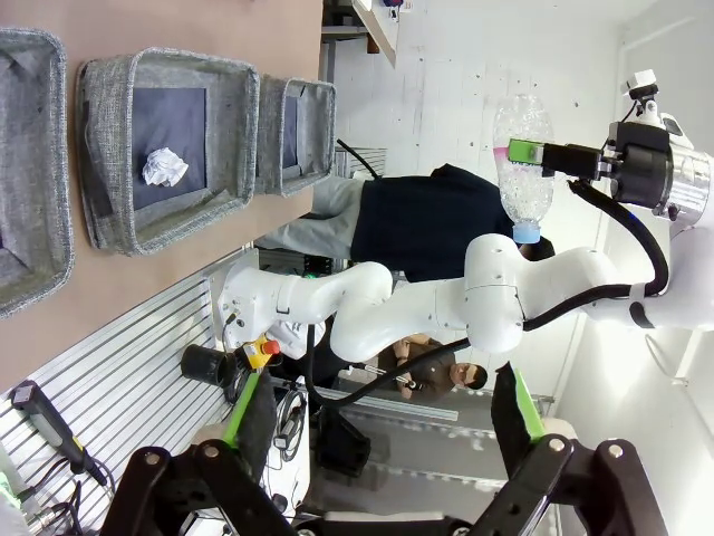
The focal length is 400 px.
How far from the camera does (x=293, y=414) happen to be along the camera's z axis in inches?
48.40

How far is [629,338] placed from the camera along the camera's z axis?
2.525 metres

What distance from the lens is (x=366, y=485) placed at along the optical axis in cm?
305.5

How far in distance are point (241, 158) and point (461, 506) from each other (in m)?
3.197

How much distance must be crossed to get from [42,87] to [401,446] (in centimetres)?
371.7

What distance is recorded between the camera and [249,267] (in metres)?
0.994

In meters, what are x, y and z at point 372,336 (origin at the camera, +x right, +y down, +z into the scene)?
(0.021, 0.133, 0.856)

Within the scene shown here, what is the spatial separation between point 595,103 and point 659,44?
920 millimetres

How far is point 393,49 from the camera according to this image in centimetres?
235.8

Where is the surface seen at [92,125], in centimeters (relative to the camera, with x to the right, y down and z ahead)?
(-26.9, -14.8, 32.0)

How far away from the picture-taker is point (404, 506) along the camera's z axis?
2854mm

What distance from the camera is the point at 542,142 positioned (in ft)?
1.297

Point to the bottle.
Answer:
(522, 199)

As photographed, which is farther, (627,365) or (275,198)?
(627,365)

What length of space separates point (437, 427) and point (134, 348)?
11.547 ft

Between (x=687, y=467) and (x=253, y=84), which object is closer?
(x=253, y=84)

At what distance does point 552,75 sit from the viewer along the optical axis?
2.934 metres

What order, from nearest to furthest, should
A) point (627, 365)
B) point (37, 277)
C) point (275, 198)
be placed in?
1. point (37, 277)
2. point (275, 198)
3. point (627, 365)
